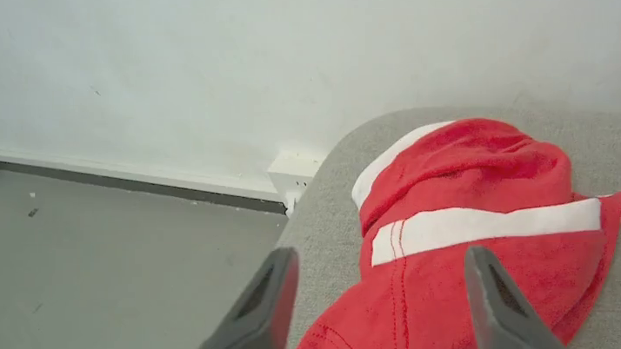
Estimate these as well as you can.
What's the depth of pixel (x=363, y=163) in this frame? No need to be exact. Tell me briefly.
Approximately 38 cm.
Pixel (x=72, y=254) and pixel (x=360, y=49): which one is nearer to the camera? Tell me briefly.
Pixel (x=360, y=49) sits closer.
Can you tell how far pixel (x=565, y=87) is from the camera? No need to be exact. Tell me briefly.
41 cm, roughly.
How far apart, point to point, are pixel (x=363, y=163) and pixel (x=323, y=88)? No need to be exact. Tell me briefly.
~23 cm
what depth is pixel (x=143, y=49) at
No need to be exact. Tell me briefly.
67 cm.
